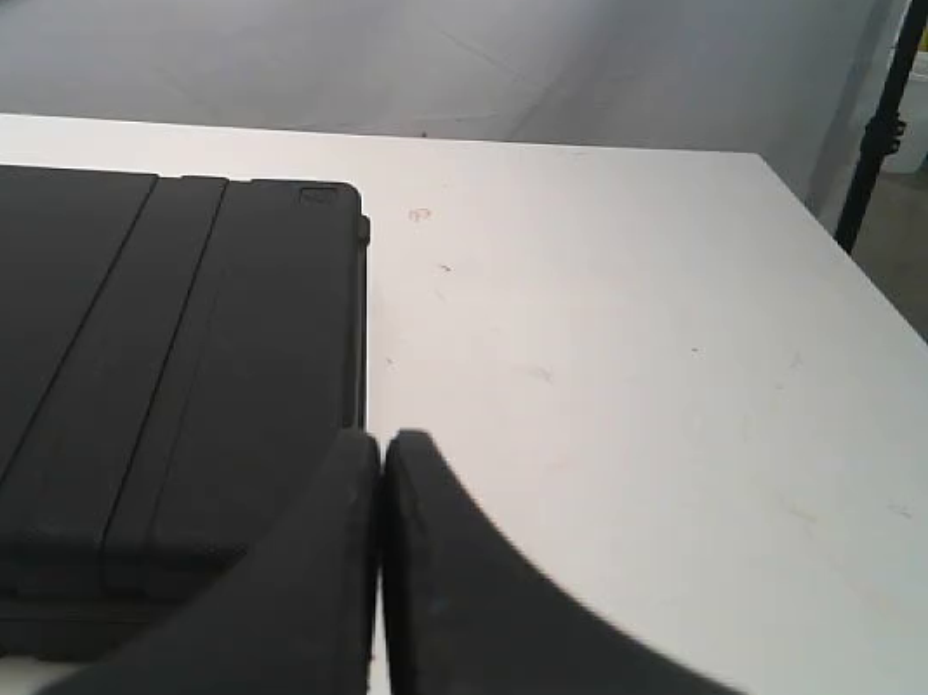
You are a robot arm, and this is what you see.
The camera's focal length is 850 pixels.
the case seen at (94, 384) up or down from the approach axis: Down.
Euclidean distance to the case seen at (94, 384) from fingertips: 0.228 metres.
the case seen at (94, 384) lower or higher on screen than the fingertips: Higher.
